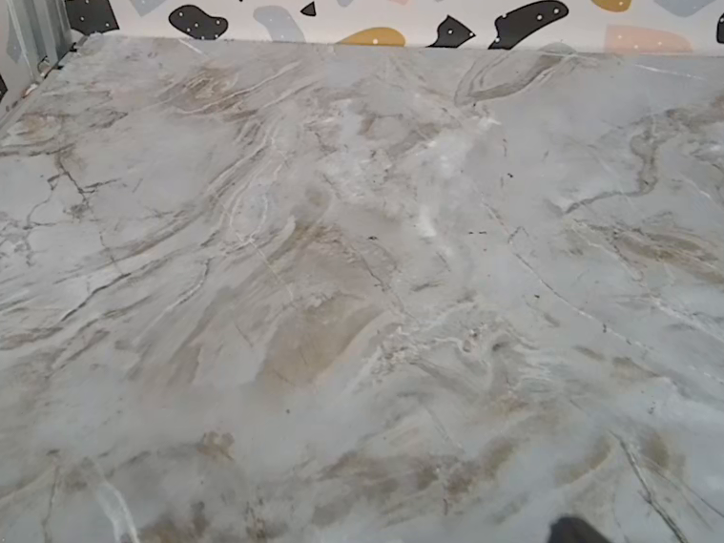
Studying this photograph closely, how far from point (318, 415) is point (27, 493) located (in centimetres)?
10.6

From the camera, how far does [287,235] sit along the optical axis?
31.4 centimetres

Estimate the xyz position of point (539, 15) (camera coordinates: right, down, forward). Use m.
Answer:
(0.121, -0.172, 0.481)

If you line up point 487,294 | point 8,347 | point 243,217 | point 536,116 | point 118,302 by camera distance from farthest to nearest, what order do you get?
point 536,116 > point 243,217 > point 487,294 > point 118,302 > point 8,347

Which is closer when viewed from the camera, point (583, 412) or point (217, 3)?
point (583, 412)

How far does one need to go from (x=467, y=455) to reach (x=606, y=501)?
0.042 m

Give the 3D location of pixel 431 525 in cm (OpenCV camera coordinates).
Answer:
(1.9, 7.4, 22.3)

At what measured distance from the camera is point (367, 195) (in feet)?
1.115

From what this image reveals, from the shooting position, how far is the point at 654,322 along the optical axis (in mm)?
292

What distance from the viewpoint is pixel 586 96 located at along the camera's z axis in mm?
415

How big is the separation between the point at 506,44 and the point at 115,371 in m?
0.373

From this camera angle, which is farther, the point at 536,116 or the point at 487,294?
the point at 536,116

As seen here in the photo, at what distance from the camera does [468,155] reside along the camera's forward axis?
0.368 meters

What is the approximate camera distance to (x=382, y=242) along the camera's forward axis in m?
0.314

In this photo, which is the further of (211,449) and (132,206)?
(132,206)

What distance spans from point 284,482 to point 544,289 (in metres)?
0.140

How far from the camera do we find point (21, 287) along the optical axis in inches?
10.88

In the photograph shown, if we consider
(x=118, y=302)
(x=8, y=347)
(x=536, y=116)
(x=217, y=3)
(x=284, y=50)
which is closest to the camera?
(x=8, y=347)

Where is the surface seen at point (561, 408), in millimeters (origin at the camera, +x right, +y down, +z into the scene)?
(67, 44, 259)

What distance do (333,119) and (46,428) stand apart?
0.766 ft

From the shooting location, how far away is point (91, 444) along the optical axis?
8.97 inches

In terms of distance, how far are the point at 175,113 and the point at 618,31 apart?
31.6cm

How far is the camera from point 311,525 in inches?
8.57
